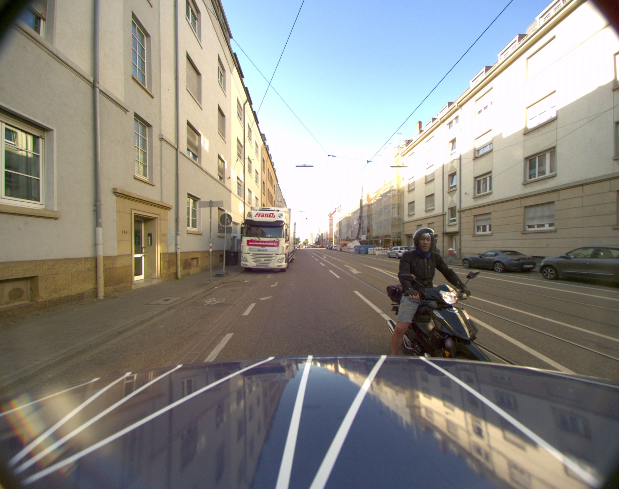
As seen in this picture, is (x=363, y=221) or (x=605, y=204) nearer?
(x=605, y=204)

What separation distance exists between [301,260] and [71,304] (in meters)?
19.4

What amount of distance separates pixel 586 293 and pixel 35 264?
15230mm

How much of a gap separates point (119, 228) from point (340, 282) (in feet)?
25.5

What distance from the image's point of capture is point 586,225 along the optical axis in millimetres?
11244

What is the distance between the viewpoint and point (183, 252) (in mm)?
9712

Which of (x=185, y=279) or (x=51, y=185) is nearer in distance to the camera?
(x=51, y=185)

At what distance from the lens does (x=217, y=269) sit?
43.9ft

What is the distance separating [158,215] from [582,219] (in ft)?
66.1

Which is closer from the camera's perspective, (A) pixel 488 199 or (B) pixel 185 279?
(B) pixel 185 279

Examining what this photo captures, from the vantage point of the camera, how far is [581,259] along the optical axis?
8571mm

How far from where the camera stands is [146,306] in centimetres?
561

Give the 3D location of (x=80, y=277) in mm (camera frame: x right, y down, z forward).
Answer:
(-5441, 719, 5139)

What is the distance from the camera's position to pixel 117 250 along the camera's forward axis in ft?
20.4

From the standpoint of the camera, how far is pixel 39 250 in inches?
173

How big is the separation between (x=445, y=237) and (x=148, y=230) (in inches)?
956

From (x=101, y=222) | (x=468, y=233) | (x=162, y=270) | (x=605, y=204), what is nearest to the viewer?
(x=101, y=222)

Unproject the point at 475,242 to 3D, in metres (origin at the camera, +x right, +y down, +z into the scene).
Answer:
(13.96, -0.33, 18.43)

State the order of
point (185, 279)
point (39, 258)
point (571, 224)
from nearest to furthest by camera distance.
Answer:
point (39, 258) → point (185, 279) → point (571, 224)

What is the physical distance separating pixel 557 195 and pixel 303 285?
51.2 ft

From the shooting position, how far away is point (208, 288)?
801 cm

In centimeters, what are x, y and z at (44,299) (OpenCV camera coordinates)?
(-542, 106, 443)

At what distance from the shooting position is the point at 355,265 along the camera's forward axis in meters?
17.1
